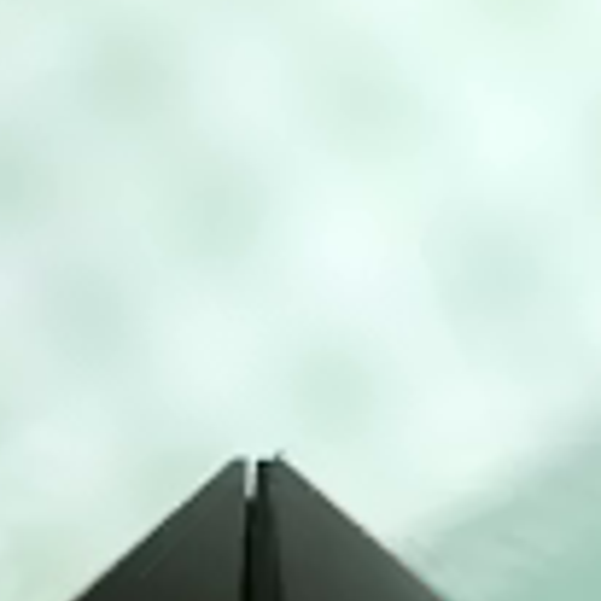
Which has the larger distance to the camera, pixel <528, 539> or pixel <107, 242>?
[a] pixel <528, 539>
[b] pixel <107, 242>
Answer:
b
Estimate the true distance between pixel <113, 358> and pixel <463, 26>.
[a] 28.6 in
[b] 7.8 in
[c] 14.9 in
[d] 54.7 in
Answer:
b
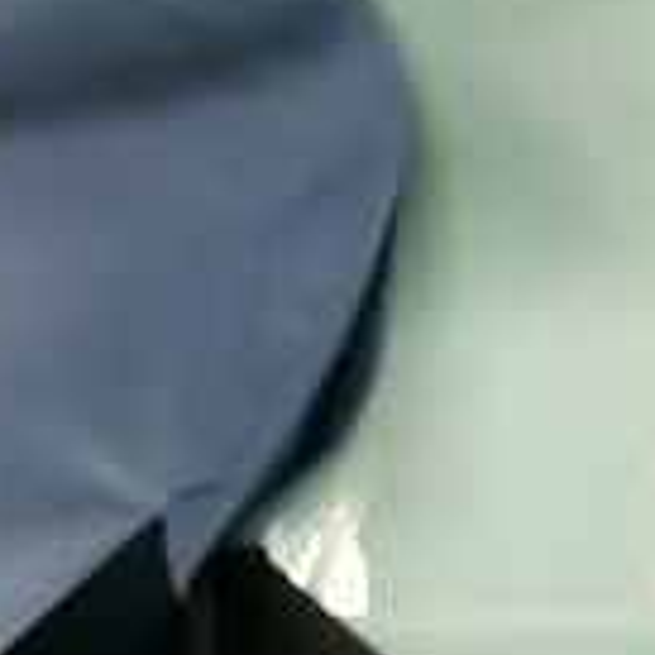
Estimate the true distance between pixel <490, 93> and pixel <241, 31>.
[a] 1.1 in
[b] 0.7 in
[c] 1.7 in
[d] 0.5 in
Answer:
c
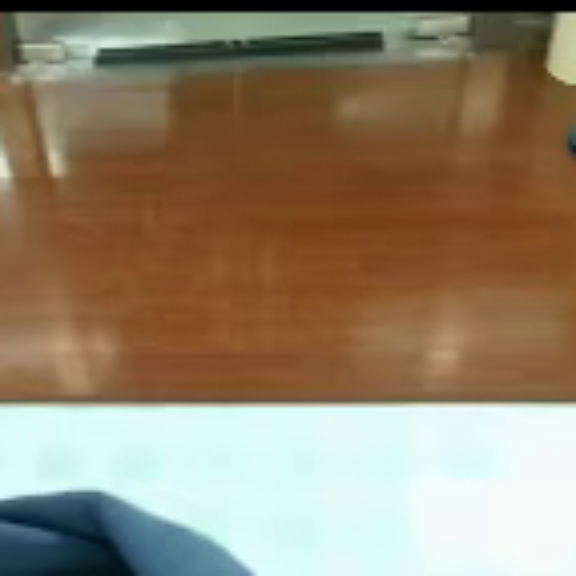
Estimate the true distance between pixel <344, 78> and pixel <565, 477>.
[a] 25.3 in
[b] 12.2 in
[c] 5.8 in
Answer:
a
